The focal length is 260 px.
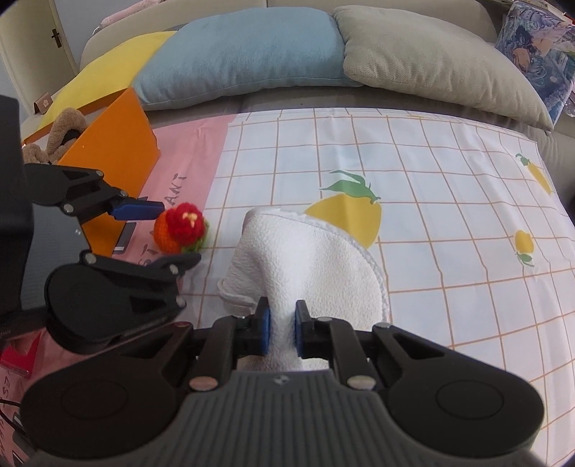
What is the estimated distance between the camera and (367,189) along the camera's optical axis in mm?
259

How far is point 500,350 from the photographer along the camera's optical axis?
14.9 cm

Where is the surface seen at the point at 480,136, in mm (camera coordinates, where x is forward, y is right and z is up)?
(294, 287, 154)

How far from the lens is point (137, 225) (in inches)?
10.50

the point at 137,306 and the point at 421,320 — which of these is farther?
the point at 421,320

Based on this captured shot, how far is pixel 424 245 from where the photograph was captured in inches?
8.40

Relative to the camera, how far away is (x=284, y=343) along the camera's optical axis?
0.385ft

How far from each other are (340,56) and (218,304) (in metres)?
0.408

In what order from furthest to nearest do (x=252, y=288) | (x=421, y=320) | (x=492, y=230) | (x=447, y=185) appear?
(x=447, y=185) > (x=492, y=230) > (x=421, y=320) > (x=252, y=288)

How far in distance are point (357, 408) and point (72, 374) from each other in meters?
0.068

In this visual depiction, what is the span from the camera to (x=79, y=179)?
0.145 metres

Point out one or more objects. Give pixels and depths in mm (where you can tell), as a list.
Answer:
- red box [16,356]
- white terry cloth [309,262]: 154 mm

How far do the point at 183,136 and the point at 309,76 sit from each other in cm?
22.3

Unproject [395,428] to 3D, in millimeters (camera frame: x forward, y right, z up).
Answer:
(39, 21, -35)

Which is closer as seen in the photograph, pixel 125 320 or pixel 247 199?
pixel 125 320

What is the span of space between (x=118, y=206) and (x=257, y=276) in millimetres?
117

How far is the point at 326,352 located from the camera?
9.3 cm

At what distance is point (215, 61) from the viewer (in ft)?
1.193
